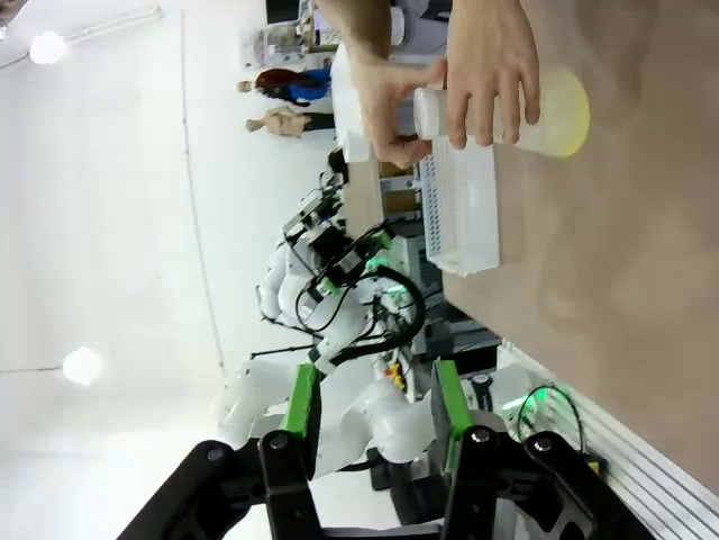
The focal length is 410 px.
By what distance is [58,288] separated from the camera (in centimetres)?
422.3

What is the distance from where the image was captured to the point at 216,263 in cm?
463.3

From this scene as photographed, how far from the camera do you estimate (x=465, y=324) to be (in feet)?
7.503

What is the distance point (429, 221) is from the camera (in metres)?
0.886

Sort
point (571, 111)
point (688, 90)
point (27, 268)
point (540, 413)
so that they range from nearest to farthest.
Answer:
1. point (688, 90)
2. point (571, 111)
3. point (540, 413)
4. point (27, 268)

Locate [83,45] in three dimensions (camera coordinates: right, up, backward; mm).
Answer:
(-3555, 2951, -3706)

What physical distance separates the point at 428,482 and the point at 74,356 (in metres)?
4.377

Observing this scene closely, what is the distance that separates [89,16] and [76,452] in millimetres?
5395

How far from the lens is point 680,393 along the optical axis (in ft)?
1.071

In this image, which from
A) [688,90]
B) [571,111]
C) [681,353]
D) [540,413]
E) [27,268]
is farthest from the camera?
[27,268]

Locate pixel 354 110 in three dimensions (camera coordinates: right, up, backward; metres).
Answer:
(-0.038, 0.827, -1.917)

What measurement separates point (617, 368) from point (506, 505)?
0.691 meters

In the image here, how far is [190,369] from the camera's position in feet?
15.734

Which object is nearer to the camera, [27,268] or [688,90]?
[688,90]

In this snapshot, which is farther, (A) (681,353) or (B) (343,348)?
(B) (343,348)

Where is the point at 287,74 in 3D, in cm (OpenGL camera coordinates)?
(-78.1, 210.2, -383.9)

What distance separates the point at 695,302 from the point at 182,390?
17.878 feet

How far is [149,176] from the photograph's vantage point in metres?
4.244

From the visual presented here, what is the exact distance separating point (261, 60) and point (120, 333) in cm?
376.8

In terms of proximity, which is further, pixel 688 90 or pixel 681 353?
pixel 681 353

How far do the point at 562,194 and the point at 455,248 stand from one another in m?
0.387

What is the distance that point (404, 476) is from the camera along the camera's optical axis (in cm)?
262.1

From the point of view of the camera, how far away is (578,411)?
0.708m
